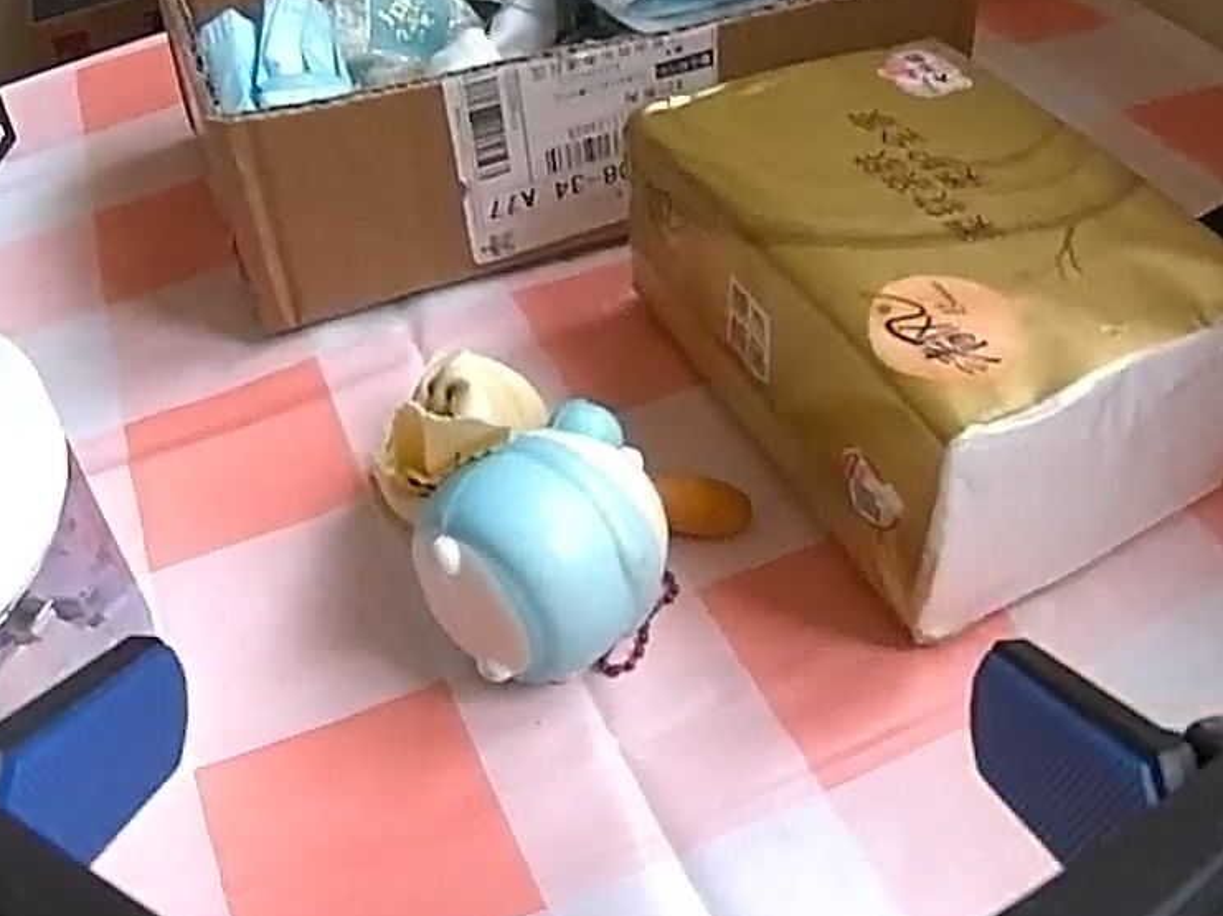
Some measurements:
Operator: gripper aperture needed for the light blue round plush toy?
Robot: Roughly 4.8 centimeters
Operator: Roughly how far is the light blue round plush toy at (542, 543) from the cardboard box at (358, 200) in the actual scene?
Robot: Roughly 12.9 centimeters
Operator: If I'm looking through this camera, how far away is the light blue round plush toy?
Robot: Roughly 21.6 centimeters
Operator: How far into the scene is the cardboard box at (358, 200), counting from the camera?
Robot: Roughly 31.0 centimeters
